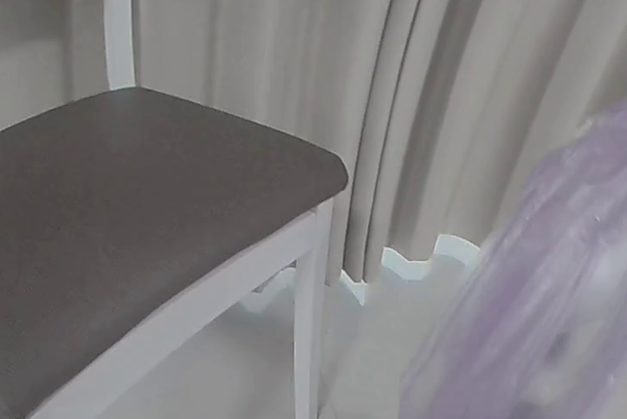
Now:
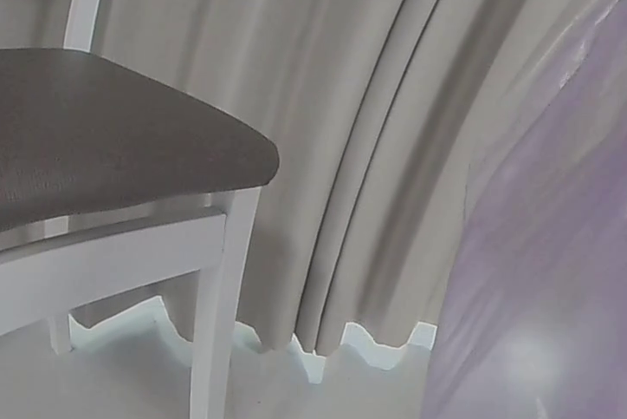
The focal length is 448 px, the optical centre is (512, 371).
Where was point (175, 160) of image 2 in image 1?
[284, 194]
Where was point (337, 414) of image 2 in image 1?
[390, 330]
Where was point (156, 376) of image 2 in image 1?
[245, 328]
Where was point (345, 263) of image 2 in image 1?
[379, 205]
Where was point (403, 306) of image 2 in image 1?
[426, 226]
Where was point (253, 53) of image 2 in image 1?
[272, 50]
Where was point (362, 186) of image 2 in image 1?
[384, 141]
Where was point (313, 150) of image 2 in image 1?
[339, 121]
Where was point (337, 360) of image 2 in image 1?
[380, 282]
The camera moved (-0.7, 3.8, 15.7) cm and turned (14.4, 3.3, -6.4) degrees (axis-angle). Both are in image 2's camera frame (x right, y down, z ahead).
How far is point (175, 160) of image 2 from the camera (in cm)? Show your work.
In image 1: (284, 194)
Lens distortion: too large to triangulate
Depth ≈ 21.0 cm
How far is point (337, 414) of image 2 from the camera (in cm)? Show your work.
In image 1: (390, 330)
Lens distortion: too large to triangulate
Depth ≈ 74.7 cm
